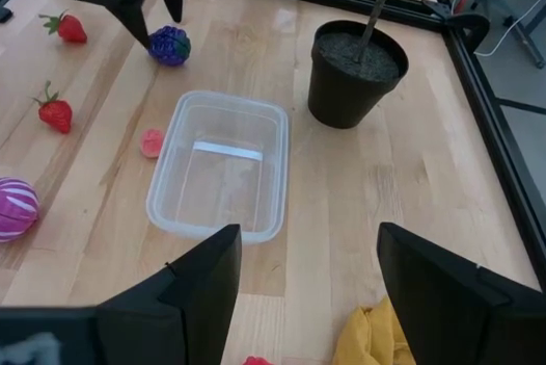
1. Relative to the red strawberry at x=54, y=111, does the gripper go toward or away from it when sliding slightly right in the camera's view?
away from
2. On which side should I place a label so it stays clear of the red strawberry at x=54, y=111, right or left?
right
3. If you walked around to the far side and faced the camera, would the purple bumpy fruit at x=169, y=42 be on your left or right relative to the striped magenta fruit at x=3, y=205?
left
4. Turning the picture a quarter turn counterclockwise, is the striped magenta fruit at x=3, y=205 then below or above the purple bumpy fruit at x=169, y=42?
below
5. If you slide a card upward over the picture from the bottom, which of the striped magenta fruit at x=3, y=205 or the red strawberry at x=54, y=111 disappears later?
the red strawberry
